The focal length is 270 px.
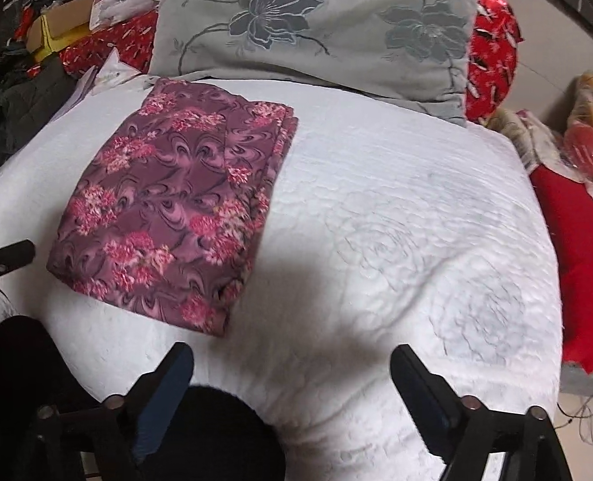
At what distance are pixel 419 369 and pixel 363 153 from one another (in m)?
0.270

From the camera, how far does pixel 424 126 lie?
1.202ft

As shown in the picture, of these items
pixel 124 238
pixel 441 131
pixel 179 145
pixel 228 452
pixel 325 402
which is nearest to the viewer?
pixel 228 452

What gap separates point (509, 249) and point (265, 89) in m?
0.426

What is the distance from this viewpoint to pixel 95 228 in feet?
0.661

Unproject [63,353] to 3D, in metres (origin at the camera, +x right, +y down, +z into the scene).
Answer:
(-0.233, 0.106, 0.179)

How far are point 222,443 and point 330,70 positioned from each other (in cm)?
50.7

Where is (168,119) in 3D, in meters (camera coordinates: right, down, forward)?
(-0.142, -0.140, 0.263)

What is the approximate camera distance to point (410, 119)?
377 millimetres

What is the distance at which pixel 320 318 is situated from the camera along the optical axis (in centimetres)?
19.2

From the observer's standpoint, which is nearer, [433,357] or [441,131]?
[433,357]

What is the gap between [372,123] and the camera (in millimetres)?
353

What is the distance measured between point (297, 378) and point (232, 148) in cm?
21.3

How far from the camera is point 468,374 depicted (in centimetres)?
16.3

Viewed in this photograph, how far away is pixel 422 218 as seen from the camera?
0.804 feet

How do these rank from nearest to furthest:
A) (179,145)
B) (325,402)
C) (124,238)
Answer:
1. (325,402)
2. (124,238)
3. (179,145)

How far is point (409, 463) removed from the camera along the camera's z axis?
13.2 centimetres

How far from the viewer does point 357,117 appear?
36.2 centimetres

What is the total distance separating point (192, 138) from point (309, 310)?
0.198 m

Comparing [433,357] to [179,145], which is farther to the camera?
[179,145]

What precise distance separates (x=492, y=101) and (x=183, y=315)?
66.0 cm

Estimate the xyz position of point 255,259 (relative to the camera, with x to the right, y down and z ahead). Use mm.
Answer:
(-33, 15, 219)

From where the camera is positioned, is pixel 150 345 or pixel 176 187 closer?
pixel 150 345
